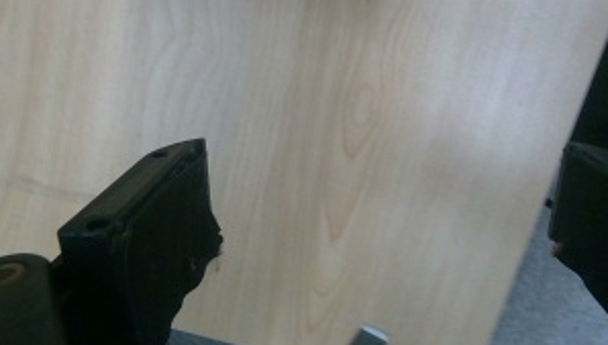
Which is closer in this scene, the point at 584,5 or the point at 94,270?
the point at 94,270

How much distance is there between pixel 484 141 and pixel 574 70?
0.212 ft

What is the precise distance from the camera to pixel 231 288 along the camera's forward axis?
31.4cm

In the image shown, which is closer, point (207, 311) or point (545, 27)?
point (545, 27)

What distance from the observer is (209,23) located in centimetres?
26.3

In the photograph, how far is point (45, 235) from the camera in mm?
324

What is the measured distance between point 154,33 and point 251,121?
79 mm

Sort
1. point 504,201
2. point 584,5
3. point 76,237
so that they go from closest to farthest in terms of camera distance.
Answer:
point 76,237 < point 584,5 < point 504,201

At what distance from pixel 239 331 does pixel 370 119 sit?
177 mm

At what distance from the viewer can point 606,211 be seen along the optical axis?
0.254 ft

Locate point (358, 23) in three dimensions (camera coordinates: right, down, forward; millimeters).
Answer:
(31, -86, 250)

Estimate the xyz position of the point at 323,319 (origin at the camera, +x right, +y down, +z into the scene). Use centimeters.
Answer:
(1.4, 10.1, 31.0)

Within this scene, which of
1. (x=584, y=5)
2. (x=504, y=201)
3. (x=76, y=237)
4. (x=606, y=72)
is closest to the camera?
(x=76, y=237)

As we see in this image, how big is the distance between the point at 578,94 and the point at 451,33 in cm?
8.3

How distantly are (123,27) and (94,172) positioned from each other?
9.8cm

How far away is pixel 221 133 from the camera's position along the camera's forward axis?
0.926 ft

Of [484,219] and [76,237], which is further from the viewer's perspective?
[484,219]

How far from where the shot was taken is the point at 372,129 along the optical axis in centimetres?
26.7

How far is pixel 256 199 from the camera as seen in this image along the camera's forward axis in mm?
291

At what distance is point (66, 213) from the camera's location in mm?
316

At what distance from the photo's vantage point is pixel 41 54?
0.935ft

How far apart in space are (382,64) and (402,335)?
18.4 cm

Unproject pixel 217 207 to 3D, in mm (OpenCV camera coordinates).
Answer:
(-56, 22, 297)
